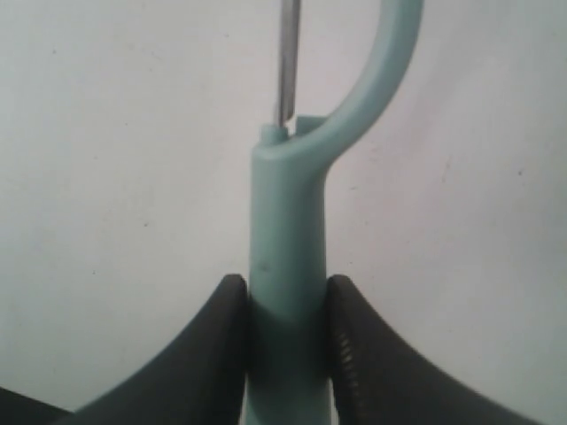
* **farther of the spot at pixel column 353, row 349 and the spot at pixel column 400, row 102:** The spot at pixel column 400, row 102
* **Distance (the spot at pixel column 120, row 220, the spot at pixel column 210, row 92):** 6.3 centimetres
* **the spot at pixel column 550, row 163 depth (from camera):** 15.7 centimetres
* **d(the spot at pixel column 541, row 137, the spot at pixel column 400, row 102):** 5.1 centimetres
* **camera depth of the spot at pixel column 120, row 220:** 17.0 centimetres
